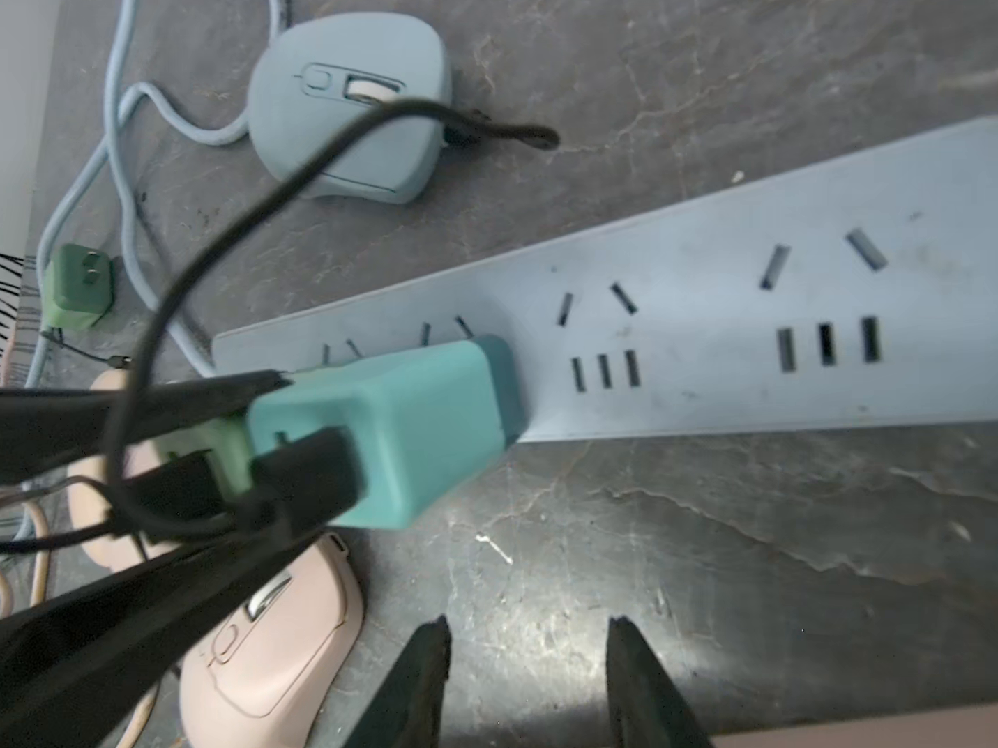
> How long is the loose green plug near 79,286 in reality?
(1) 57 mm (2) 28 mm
1
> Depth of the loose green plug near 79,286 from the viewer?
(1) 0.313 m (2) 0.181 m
1
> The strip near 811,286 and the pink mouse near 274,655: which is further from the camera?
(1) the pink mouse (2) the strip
1
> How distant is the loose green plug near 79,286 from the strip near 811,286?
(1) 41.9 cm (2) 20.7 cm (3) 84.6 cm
1
